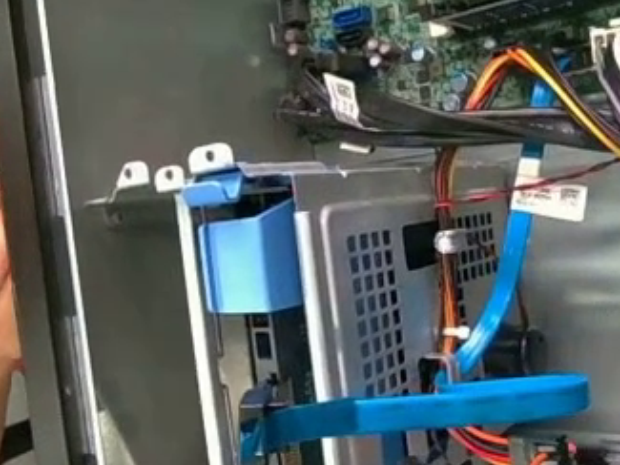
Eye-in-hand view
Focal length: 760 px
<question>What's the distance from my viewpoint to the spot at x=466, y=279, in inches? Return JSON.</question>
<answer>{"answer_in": 10.8}</answer>
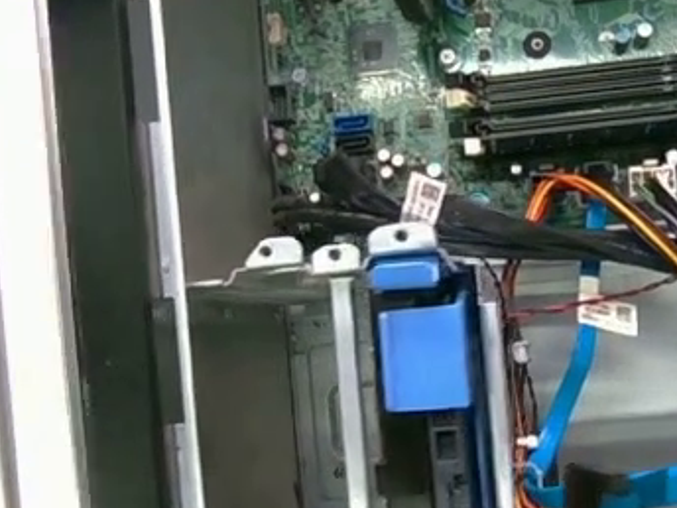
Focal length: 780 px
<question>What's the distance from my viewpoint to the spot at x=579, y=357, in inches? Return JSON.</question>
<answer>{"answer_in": 10.7}</answer>
